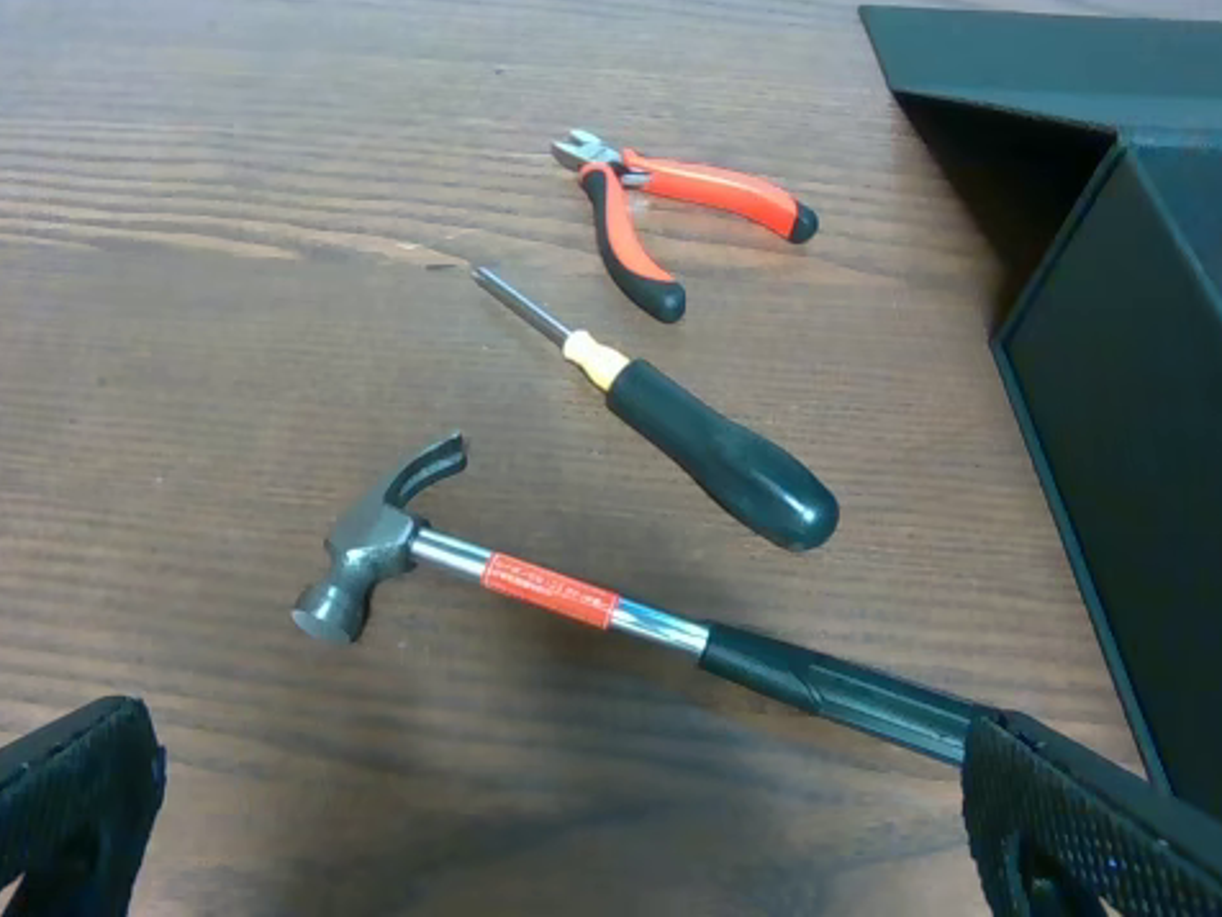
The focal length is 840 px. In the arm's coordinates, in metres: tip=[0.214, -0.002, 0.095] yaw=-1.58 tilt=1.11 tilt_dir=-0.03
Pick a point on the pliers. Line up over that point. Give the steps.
Pliers: at (617, 170)
Spot straight below the gripper: (547, 909)
Gap right in the picture ≈ 0.021 m
Gap up in the picture ≈ 0.253 m
Picture right, in the arm's axes = (cos(yaw), sin(yaw)) = (cos(-1.58), sin(-1.58)) = (-0.009, -1.000)
Picture up, in the arm's axes = (-sin(yaw), cos(yaw)) = (1.000, -0.009)
Move = gap right × picture right + gap up × picture up = 0.021 × (-0.009, -1.000) + 0.253 × (1.000, -0.009) = (0.253, -0.023) m
Target = tip + move = (0.214, -0.002) + (0.253, -0.023) = (0.467, -0.025) m
Distance to move = √(0.253² + (-0.023)²) = 0.254 m
Lined up before moving (within 0.02 m)? 0.254 ≥ 0.02, so no
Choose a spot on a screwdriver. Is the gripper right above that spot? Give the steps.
Screwdriver: at (743, 468)
Spot straight below the gripper: (547, 909)
Gap right in the picture ≈ 0.051 m
Gap up in the picture ≈ 0.107 m
Picture right, in the arm's axes = (cos(yaw), sin(yaw)) = (cos(-1.58), sin(-1.58)) = (-0.009, -1.000)
Picture up, in the arm's axes = (-sin(yaw), cos(yaw)) = (1.000, -0.009)
Move = gap right × picture right + gap up × picture up = 0.051 × (-0.009, -1.000) + 0.107 × (1.000, -0.009) = (0.107, -0.052) m
Target = tip + move = (0.214, -0.002) + (0.107, -0.052) = (0.321, -0.054) m
Distance to move = √(0.107² + (-0.052)²) = 0.119 m
Lined up (within 0.02 m)? 0.119 ≥ 0.02, so no
